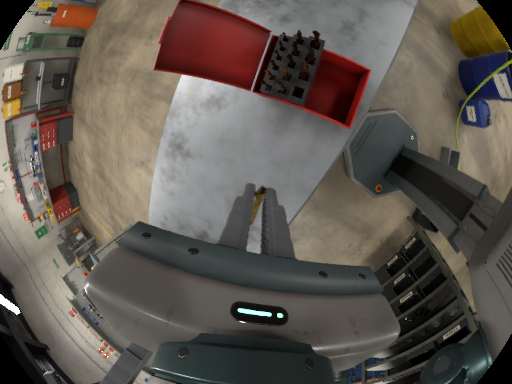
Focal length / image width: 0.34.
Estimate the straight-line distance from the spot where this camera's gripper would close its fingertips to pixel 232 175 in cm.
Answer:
20.2

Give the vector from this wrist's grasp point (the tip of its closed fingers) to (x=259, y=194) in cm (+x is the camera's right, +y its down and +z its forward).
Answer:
(0.0, -0.1, -1.7)

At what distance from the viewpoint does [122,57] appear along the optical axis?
1.247 metres

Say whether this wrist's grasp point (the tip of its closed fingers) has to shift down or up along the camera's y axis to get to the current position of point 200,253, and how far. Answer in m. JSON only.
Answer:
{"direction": "down", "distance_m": 0.022}

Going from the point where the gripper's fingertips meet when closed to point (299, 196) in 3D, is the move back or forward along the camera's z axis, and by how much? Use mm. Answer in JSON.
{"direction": "forward", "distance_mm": 165}

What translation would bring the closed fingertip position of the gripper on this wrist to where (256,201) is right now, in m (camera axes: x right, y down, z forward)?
(-0.003, 0.008, 0.010)

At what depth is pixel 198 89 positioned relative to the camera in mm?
336

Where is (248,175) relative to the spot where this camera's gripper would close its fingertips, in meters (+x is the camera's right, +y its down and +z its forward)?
(-0.020, -0.040, 0.178)

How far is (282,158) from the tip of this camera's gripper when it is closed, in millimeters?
168

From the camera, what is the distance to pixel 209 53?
7.68 inches

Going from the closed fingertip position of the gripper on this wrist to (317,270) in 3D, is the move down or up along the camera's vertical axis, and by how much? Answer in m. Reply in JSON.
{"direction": "down", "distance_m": 0.033}

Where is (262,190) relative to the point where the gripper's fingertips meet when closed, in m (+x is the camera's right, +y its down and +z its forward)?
(0.003, -0.005, -0.016)

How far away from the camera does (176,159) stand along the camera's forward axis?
1.387ft

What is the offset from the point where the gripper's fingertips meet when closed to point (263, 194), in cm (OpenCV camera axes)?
(0.5, -0.1, -0.6)

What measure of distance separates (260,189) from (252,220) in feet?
0.386

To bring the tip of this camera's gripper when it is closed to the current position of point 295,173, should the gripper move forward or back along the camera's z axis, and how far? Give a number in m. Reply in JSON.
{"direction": "forward", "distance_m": 0.148}

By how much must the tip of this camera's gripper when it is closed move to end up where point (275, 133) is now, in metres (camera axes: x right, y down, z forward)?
(0.035, -0.120, 0.127)

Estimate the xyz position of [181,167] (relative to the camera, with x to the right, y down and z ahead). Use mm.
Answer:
(-194, -64, 428)
